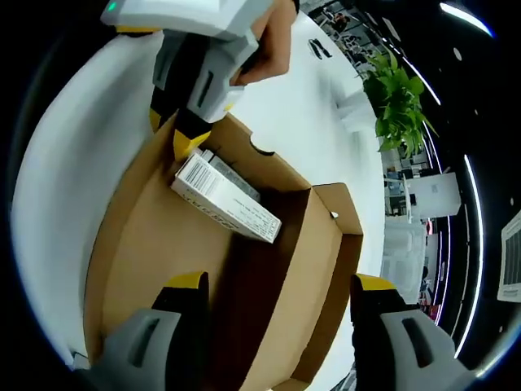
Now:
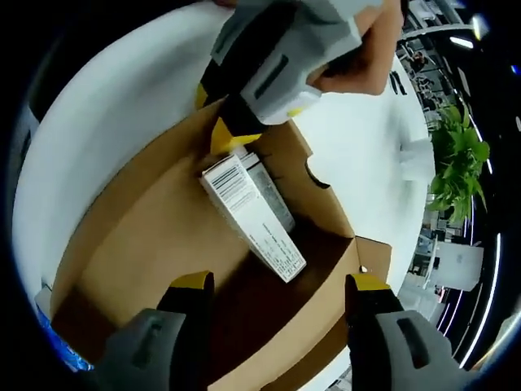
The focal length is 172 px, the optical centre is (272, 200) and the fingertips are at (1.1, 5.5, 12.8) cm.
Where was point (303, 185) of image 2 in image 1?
[253, 160]
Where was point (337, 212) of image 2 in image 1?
[288, 171]
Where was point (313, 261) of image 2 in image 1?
[287, 220]
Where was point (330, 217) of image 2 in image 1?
[284, 179]
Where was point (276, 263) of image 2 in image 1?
[256, 227]
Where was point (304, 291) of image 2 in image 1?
[287, 252]
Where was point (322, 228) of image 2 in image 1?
[282, 190]
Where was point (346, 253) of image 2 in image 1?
[310, 203]
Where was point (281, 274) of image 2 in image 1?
[264, 236]
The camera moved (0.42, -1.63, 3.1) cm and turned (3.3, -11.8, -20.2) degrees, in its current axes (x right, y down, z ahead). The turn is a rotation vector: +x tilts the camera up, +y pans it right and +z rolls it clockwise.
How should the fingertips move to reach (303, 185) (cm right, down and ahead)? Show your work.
Match in image 1: (253, 160)
Lens distortion: small
Without the rotation = (253, 160) rotated by (-3.3, 11.8, 20.2) degrees = (301, 172)
Parallax in y = 172 − 185 = -13 px
Pixels from centre = 172 − 200 = -28 px
Depth = (focal length × move down − pixels from centre × move ahead) ÷ parallax = (172 × (-1.63) − (-28) × 3.1) ÷ (-13) = (-280.36 − (-86.8)) ÷ (-13) = -193.56 ÷ (-13) = 14.9 cm
Right of the camera = (x − centre x) × depth ÷ focal length = (303 − 272) × 14.9 ÷ 172 = 2.7 cm
Down from the camera = (y − centre y) × depth ÷ focal length = (185 − 200) × 14.9 ÷ 172 = -1.3 cm
From the fingertips = (right, down, depth) − fingertips = (2.7, -1.3, 14.9) − (1.1, 5.5, 12.8) = (1.6, -6.8, 2.1) cm
Between the fingers? no
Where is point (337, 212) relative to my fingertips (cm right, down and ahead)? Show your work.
Match in image 1: (288, 171)
Lens distortion: small
Without the rotation = (288, 171) rotated by (-3.3, 11.8, 20.2) degrees = (332, 194)
Parallax in y = 194 − 212 = -18 px
Pixels from centre = 194 − 200 = -6 px
Depth = (focal length × move down − pixels from centre × move ahead) ÷ parallax = (172 × (-1.63) − (-6) × 3.1) ÷ (-18) = (-280.36 − (-18.6)) ÷ (-18) = -261.76 ÷ (-18) = 14.5 cm
Right of the camera ≈ 5.8 cm
Down from the camera ≈ 1.1 cm
From the fingertips = (right, down, depth) − fingertips = (5.8, 1.1, 14.5) − (1.1, 5.5, 12.8) = (4.7, -4.4, 1.7) cm
Between the fingers? no
